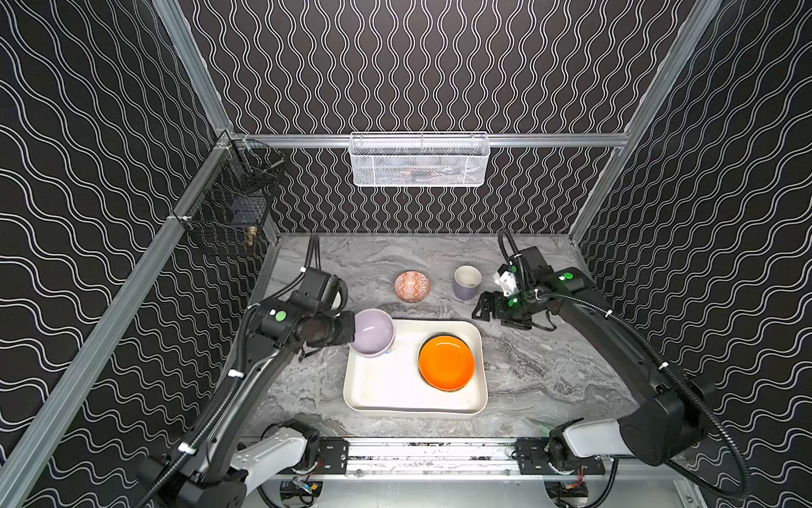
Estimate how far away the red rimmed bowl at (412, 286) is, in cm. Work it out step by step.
Edge pixels: (398, 273), (425, 300)
True span ≈ 12.6 cm
Span in pixels = √((425 - 398)² + (300 - 273)²) = 38 px
Focal length ≈ 320 px
Distance from the camera = focal length × true span / span in pixels = 320 × 12.6 / 38 = 106.1 cm
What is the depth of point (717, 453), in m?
0.667
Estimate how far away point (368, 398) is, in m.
0.844
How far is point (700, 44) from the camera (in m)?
0.739
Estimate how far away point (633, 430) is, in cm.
45.4
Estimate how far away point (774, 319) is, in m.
0.557
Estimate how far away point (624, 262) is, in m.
0.978
